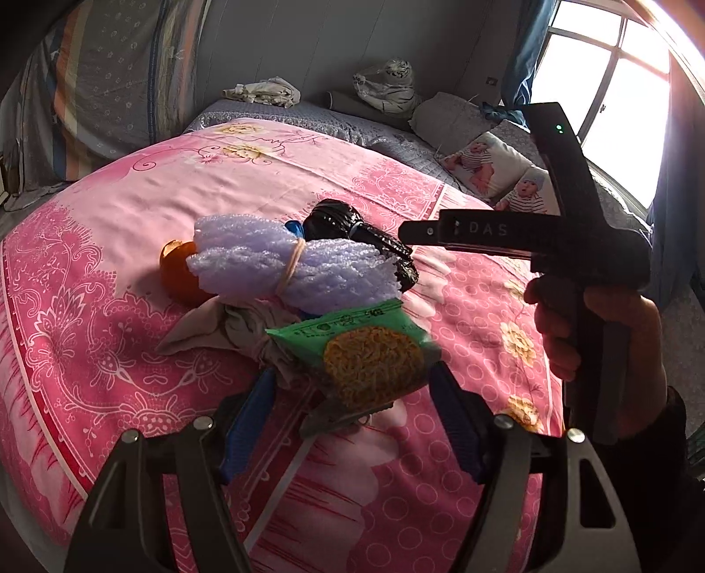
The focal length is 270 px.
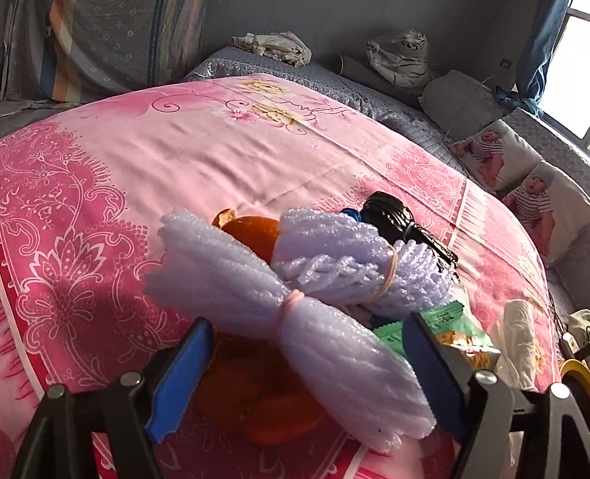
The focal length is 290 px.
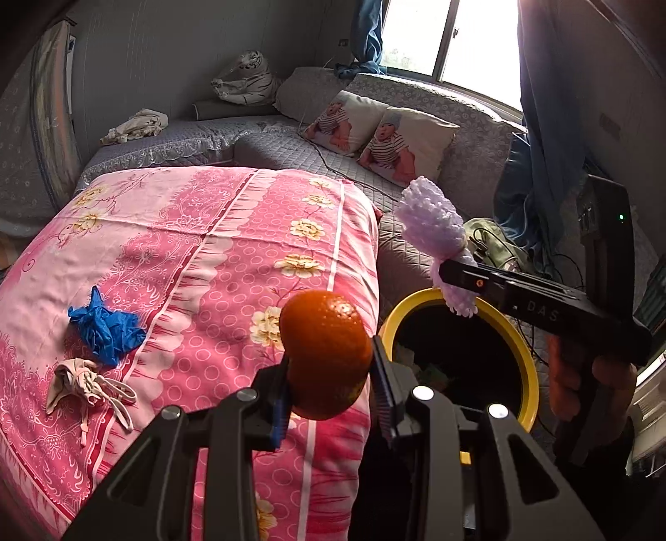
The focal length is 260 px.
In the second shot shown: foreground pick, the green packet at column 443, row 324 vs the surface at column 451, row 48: green packet at column 443, row 324
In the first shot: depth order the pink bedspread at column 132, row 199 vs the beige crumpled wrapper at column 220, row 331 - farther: pink bedspread
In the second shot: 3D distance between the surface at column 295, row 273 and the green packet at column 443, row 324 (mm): 93
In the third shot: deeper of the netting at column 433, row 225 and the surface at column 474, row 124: surface at column 474, row 124
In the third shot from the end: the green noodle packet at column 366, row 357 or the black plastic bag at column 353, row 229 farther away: black plastic bag
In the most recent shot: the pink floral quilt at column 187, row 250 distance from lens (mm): 305
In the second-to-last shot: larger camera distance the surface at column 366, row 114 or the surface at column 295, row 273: surface at column 366, row 114
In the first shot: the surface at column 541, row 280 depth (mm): 139
